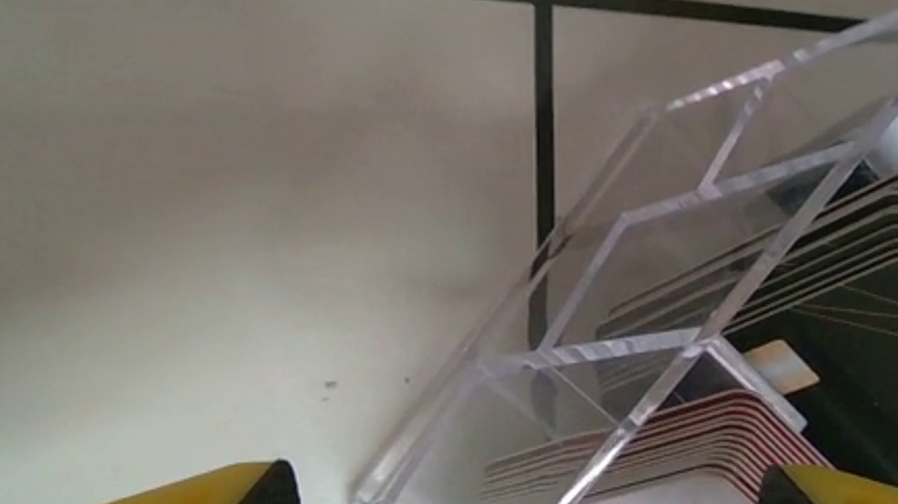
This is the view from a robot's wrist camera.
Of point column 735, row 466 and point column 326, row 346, point column 326, row 346 is lower.
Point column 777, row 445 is 5 cm above the floor.
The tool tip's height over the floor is 5 cm.
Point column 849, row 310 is 6 cm above the floor.
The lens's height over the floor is 14 cm.
